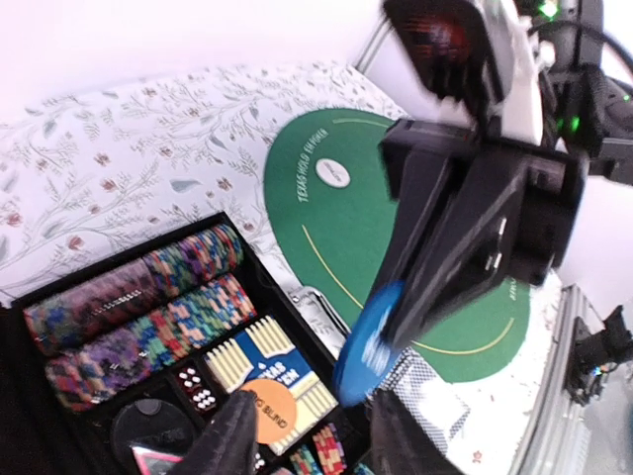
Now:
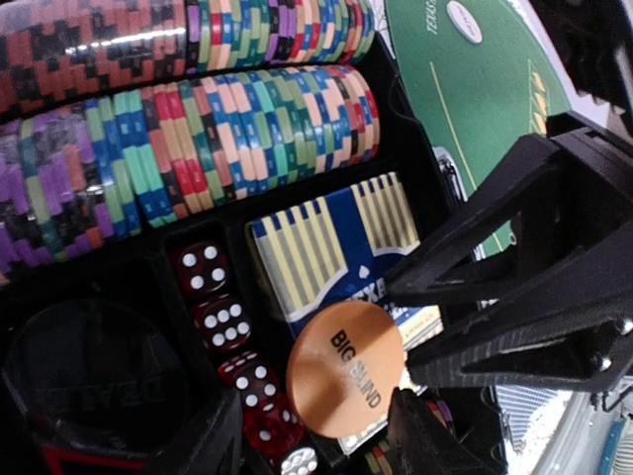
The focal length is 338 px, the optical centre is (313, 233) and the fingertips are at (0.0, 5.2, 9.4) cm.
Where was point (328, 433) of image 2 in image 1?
[260, 440]
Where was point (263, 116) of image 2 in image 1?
[195, 316]
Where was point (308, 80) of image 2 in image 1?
[209, 292]
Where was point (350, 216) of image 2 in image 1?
[248, 342]
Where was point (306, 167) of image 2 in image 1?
[221, 329]
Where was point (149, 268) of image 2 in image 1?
[168, 382]
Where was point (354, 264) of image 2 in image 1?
[255, 363]
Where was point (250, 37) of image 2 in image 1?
[182, 279]
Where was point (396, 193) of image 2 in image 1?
[272, 325]
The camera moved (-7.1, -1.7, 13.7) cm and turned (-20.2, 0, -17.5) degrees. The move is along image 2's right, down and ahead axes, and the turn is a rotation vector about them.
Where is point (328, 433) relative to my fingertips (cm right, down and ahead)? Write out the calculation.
Same point in image 1: (260, 440)
Lens distortion: too large to triangulate
Estimated depth ≈ 9.8 cm
Right of the camera ≈ 0.5 cm
Down from the camera ≈ 6.6 cm
From the fingertips = (right, down, depth) - fingertips = (0.5, 6.6, 9.8) - (0.0, 5.2, 9.4) = (0.5, 1.4, 0.4) cm
Would closing now pinch that exact spot? maybe
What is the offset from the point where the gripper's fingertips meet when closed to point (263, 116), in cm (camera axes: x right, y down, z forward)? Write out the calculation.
Same point in image 1: (195, 316)
Lens distortion: too large to triangulate
Estimated depth ≈ 8.7 cm
Right of the camera ≈ -1.3 cm
Down from the camera ≈ -3.2 cm
From the fingertips = (right, down, depth) - fingertips = (-1.3, -3.2, 8.7) - (0.0, 5.2, 9.4) = (-1.3, -8.4, -0.7) cm
Would closing now pinch that exact spot? no
